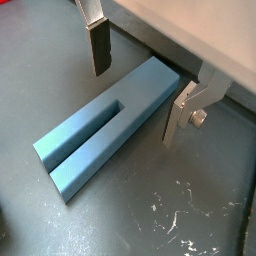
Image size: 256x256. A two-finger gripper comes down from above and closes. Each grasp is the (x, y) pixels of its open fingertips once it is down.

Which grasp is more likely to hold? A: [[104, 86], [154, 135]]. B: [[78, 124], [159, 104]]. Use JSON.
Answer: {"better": "A", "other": "too_narrow"}

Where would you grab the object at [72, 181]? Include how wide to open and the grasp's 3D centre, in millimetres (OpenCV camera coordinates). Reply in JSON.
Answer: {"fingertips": [[100, 93], [145, 140]], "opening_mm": 62, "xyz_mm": [-4, -10, 153]}

